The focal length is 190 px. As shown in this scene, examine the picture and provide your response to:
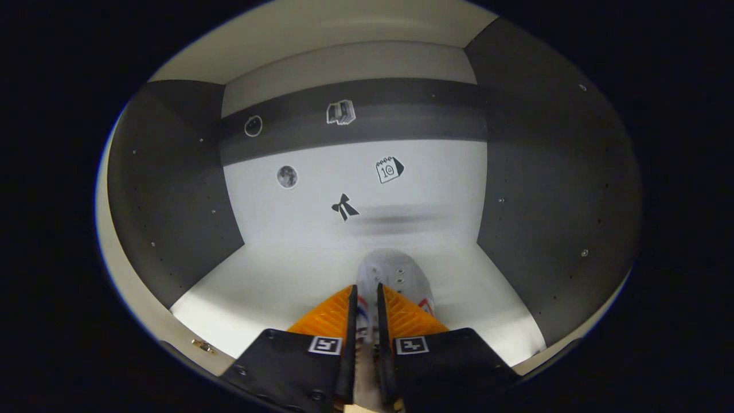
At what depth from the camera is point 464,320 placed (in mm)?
146

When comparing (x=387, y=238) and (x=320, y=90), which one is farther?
(x=387, y=238)

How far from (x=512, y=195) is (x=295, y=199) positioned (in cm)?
32.2

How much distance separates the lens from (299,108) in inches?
8.79

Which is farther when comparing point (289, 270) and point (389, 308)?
point (289, 270)

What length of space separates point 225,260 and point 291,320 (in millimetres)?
233

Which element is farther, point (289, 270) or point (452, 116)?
point (289, 270)

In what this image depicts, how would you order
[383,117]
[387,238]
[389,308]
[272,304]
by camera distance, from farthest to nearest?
1. [387,238]
2. [383,117]
3. [272,304]
4. [389,308]

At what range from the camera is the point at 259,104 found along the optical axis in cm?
21.9

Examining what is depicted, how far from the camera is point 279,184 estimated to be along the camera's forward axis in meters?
0.27

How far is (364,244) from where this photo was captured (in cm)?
30.5

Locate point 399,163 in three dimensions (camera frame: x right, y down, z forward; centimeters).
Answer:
(4.3, -7.6, 24.9)

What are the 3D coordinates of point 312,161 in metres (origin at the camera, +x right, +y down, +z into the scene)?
(-0.085, -0.084, 0.257)

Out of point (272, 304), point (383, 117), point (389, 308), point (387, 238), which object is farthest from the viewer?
point (387, 238)

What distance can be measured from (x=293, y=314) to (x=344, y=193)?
204mm

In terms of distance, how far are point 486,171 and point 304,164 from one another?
28.5 cm

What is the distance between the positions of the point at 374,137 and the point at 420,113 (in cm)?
7.9

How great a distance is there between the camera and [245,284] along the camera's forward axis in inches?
8.48

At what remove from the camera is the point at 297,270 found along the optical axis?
0.26 meters

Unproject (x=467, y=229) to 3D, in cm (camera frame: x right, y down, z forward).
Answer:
(17.1, 3.7, 28.4)

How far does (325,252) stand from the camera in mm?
313

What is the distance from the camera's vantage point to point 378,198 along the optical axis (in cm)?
27.2

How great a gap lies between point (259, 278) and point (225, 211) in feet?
0.56
